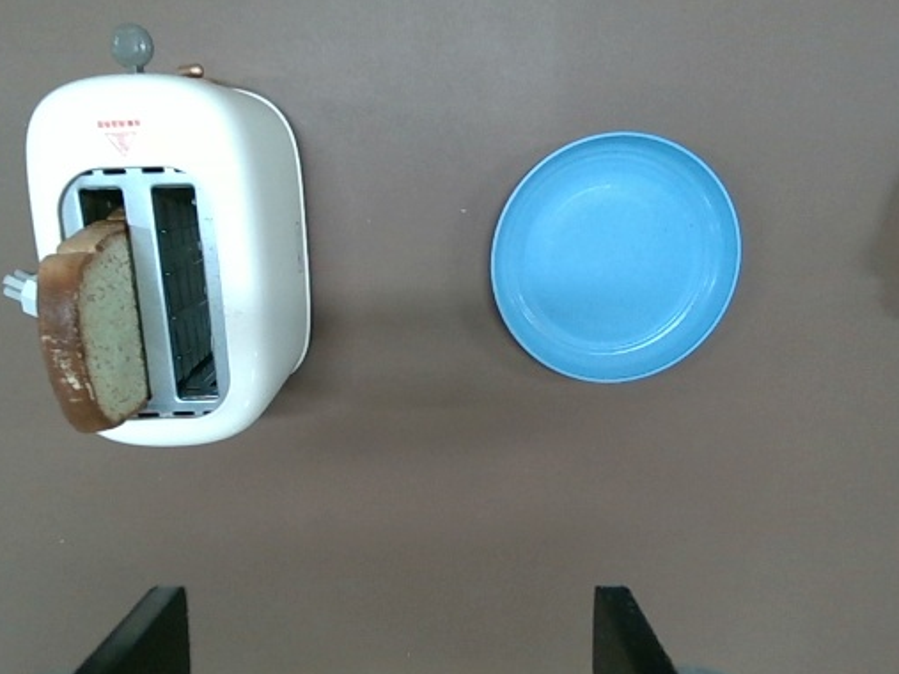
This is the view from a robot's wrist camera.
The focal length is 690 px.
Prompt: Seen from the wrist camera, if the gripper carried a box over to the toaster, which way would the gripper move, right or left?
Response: Left

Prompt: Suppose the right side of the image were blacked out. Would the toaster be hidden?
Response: No

